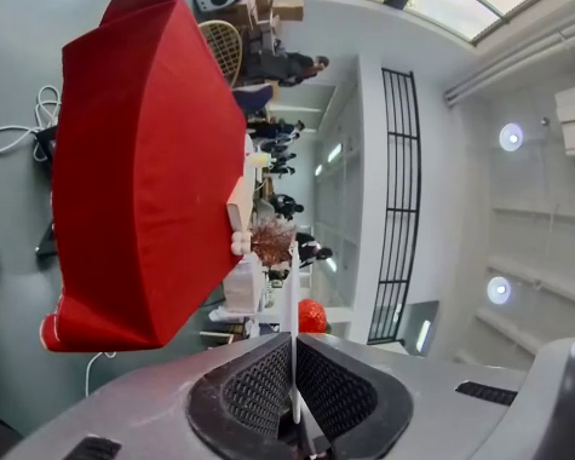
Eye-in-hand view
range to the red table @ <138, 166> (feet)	0.7
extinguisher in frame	no
